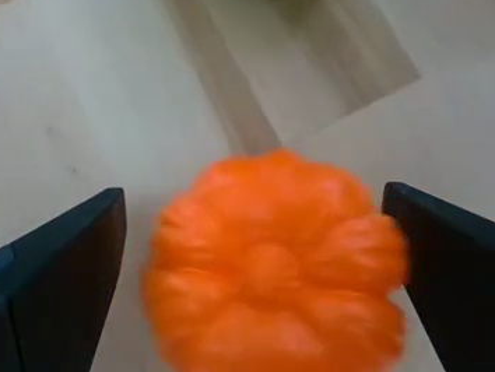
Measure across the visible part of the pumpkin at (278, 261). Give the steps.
Real span ~ 4.9 cm
Opposite edges: (147, 261), (409, 261)
Span in pixels = 409 - 147 = 262 px
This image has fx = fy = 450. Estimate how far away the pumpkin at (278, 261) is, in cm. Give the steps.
Distance = focal length * real span / span in pixels = 450 * 4.9 / 262 = 8.4 cm
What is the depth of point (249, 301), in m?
0.078
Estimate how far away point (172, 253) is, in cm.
8.4
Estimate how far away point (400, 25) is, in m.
0.126
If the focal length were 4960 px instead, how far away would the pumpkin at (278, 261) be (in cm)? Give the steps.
Distance = focal length * real span / span in pixels = 4960 * 4.9 / 262 = 92.8 cm
